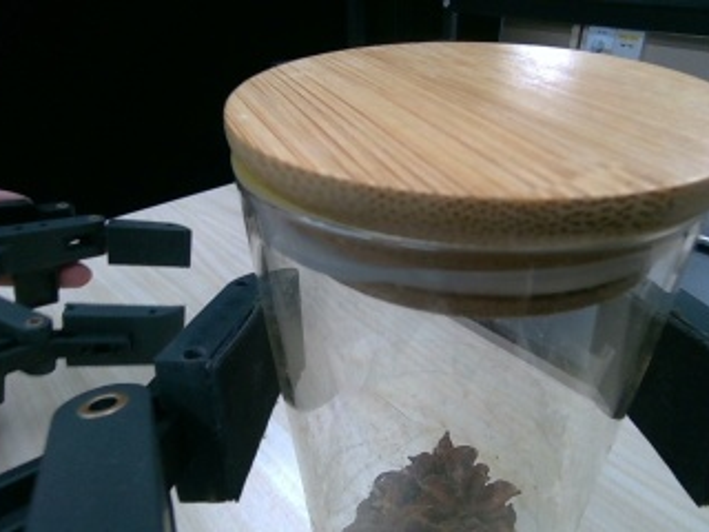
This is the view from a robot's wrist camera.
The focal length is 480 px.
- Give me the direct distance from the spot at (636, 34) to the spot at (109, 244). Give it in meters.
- I'd say 1.59 meters.
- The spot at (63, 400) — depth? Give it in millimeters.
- Depth: 269 millimeters.
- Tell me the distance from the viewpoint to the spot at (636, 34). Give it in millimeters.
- Its depth is about 1337 millimeters.
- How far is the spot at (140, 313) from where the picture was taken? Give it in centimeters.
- Roughly 18 centimeters from the viewpoint.
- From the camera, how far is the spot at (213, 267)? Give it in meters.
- That's 0.38 meters.
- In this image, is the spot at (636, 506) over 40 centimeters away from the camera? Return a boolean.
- false
